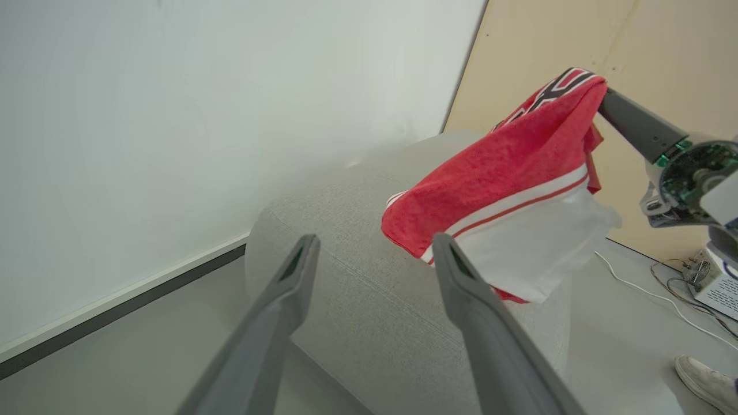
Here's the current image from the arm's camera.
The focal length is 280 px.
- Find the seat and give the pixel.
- <357, 288>
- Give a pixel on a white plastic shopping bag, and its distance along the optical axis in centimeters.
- No white plastic shopping bag in view.
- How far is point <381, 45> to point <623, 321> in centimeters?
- 122.6 cm.
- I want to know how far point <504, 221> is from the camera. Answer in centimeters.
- 23.8 cm.
